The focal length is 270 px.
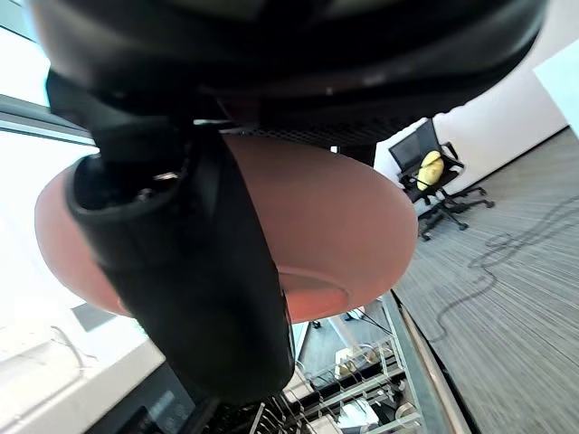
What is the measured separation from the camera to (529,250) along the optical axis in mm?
1345

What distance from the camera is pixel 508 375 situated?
2.770ft

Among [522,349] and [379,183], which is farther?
[522,349]

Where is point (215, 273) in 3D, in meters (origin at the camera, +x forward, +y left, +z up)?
(0.054, 0.015, -0.010)

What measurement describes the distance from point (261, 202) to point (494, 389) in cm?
112.4

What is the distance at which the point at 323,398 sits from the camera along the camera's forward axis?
21.11 inches

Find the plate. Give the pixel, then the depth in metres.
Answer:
[348,227], 0.076 metres

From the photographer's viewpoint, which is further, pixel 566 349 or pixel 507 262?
pixel 507 262

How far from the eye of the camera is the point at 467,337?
3.612ft

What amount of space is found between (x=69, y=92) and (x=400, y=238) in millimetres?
89

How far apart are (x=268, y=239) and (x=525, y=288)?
1480 mm

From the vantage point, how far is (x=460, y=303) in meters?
1.321

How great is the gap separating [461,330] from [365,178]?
1361 mm

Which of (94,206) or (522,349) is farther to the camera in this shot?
(522,349)

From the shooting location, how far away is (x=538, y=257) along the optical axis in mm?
1262

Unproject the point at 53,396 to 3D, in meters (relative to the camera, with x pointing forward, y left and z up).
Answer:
(0.276, 0.247, -0.181)

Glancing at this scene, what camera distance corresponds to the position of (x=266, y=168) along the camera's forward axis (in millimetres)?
68

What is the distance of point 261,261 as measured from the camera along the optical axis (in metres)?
0.061
